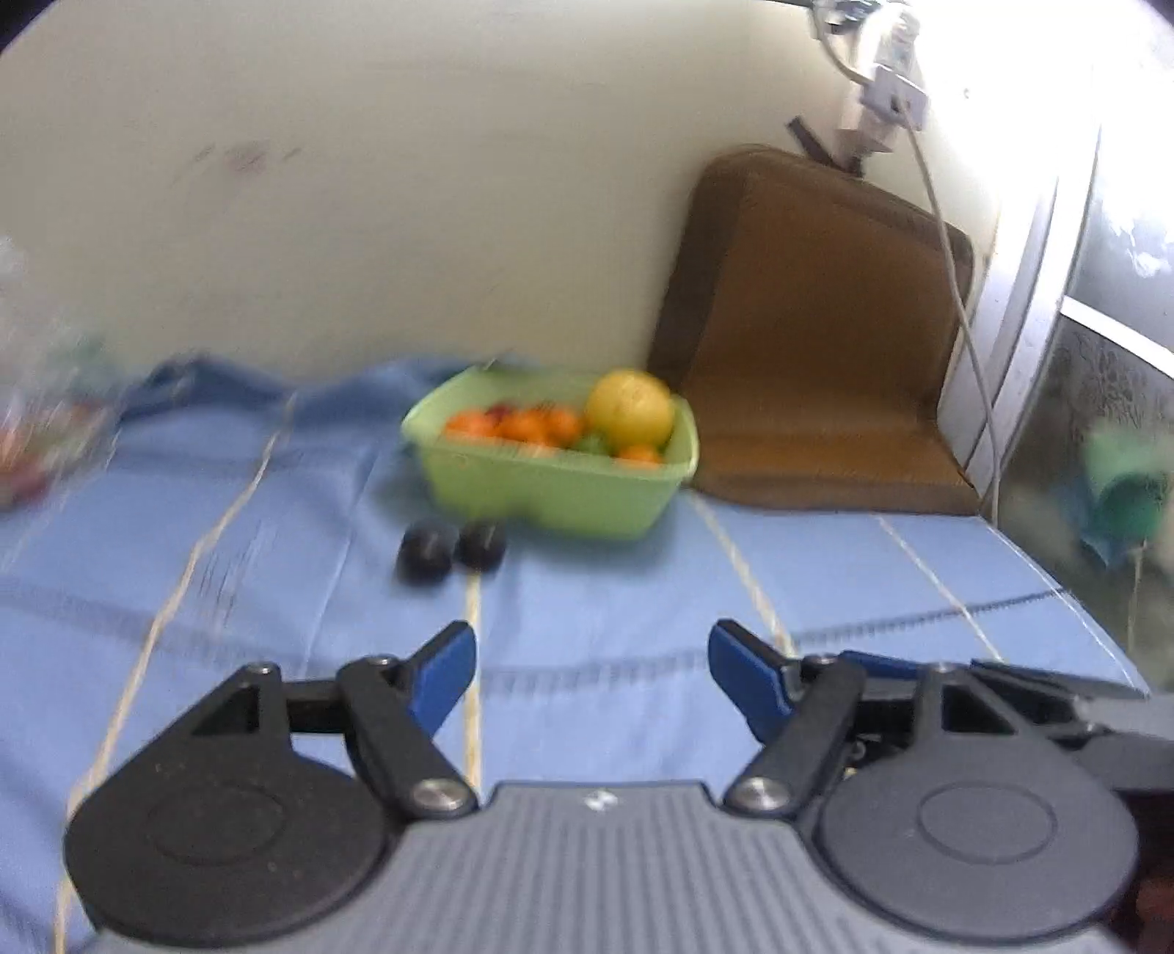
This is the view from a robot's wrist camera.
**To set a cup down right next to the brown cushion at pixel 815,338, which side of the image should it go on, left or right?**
right

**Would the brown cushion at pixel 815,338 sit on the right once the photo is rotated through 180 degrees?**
no

